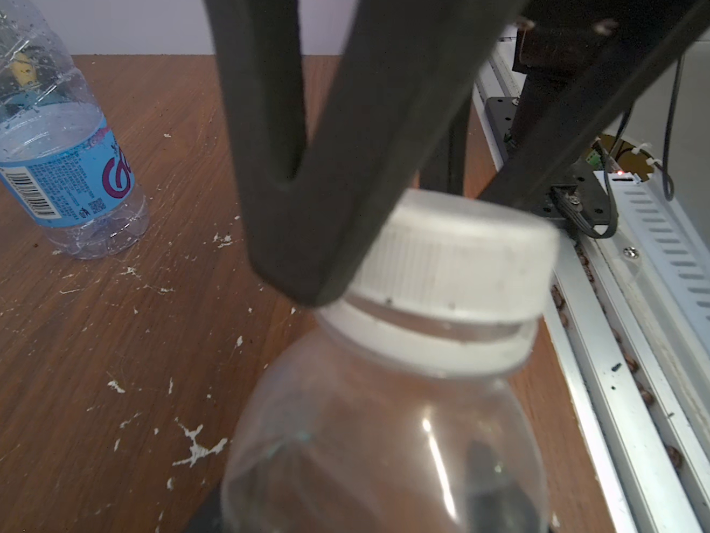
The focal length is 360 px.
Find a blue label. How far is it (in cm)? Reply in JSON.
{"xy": [74, 184], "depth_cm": 23.1}
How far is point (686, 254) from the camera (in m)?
0.270
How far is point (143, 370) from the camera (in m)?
0.217
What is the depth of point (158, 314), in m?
0.244
